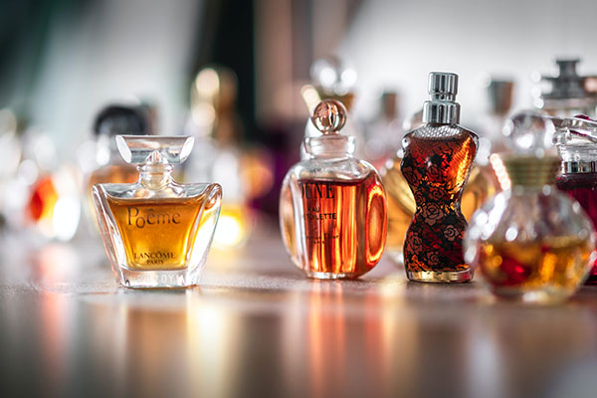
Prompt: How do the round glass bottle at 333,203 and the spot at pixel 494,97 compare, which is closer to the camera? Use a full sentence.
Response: Depth-wise, of the round glass bottle at 333,203 and the spot at pixel 494,97, the nearer is the round glass bottle at 333,203.

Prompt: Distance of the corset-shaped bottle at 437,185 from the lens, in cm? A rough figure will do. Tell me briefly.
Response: The corset-shaped bottle at 437,185 sits 44cm from the camera.

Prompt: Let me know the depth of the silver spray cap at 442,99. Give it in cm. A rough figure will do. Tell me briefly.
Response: The silver spray cap at 442,99 sits 44cm from the camera.

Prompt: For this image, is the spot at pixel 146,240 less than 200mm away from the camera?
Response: No

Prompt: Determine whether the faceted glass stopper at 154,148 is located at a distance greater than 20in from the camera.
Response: No

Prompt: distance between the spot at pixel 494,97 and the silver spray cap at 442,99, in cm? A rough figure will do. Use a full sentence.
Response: The vector from the spot at pixel 494,97 to the silver spray cap at 442,99 has a length of 11cm.

